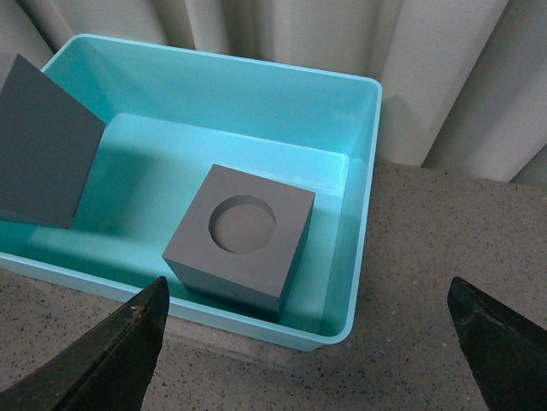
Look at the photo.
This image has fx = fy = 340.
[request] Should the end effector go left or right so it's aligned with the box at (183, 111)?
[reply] left
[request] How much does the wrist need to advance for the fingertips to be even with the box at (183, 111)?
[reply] around 33.1cm
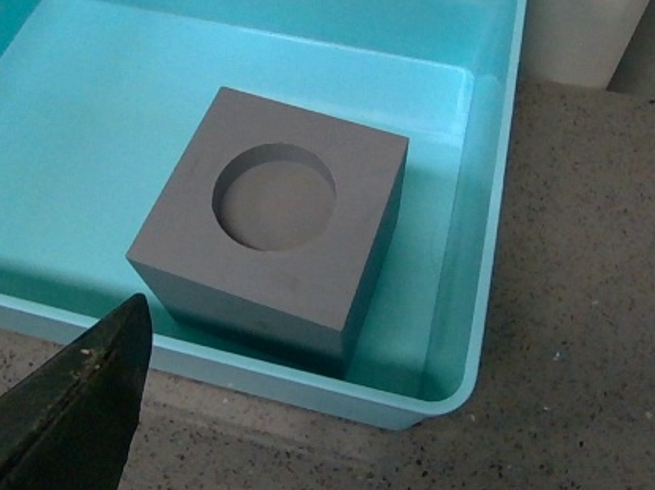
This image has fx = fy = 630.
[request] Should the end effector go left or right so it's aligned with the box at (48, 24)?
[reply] left
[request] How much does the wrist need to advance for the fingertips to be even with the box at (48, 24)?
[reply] around 33.4cm
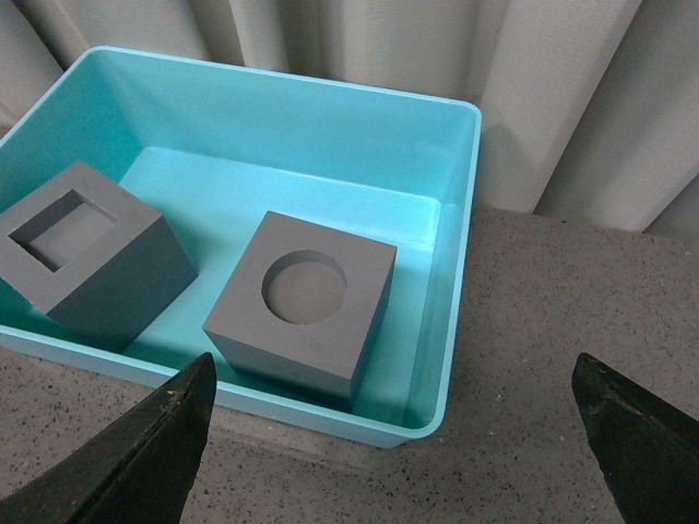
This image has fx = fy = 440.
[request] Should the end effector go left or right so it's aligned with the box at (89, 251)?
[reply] left
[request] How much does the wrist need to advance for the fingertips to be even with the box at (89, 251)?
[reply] around 16.3cm
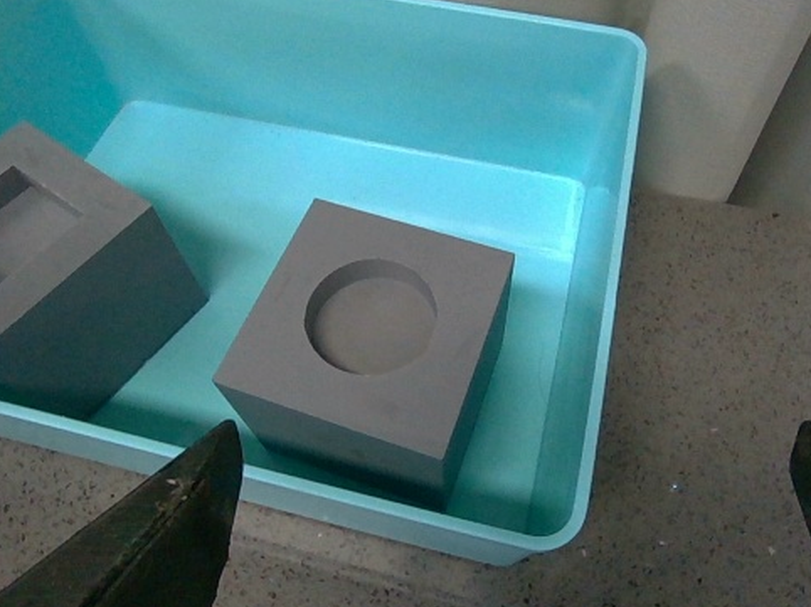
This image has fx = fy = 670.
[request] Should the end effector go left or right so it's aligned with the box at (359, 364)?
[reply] left
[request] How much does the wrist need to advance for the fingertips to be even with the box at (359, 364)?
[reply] around 13.0cm
